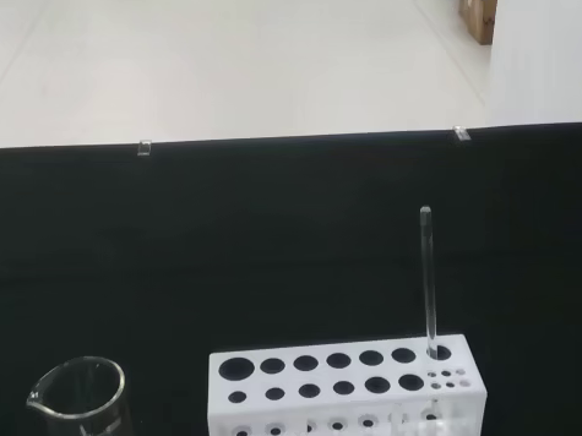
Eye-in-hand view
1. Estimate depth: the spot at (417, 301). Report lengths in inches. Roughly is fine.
33 inches
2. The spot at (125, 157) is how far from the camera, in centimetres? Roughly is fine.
115 centimetres
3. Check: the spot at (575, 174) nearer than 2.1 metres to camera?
yes
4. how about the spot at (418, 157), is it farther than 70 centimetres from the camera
yes
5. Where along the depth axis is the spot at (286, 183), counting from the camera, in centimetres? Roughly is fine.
107 centimetres
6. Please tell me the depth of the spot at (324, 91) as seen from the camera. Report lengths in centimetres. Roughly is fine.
310 centimetres
